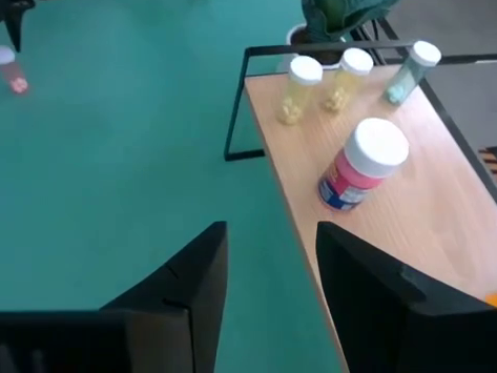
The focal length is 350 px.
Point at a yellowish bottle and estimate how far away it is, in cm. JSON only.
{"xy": [356, 66], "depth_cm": 28.1}
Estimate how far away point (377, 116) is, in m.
0.342
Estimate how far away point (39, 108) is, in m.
0.452
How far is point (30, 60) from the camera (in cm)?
48.8
